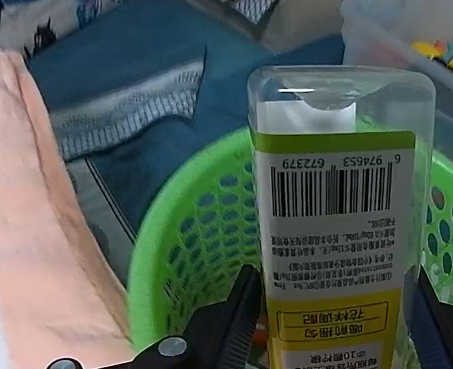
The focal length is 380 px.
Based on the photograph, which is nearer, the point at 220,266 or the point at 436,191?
the point at 436,191

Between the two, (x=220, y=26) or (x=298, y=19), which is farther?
(x=220, y=26)

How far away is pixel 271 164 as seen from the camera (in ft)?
0.261

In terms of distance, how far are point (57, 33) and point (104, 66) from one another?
23.2 centimetres

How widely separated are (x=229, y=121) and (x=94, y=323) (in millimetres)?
560

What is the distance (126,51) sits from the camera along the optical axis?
892 millimetres

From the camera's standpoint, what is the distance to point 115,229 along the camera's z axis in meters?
0.587

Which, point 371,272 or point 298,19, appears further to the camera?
point 298,19

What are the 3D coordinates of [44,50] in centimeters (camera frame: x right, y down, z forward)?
(-51.6, -34.7, 92.1)

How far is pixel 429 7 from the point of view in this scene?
0.664 meters

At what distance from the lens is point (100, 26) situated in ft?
3.210

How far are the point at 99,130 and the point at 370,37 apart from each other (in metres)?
0.519

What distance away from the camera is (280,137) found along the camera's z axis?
0.077 metres

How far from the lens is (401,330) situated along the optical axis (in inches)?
3.66

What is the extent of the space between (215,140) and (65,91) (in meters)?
0.398

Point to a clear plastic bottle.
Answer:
(337, 253)

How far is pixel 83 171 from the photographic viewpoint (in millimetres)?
660

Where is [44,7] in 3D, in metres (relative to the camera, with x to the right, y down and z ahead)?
(-0.519, -0.451, 0.874)

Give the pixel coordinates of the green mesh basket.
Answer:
(182, 253)
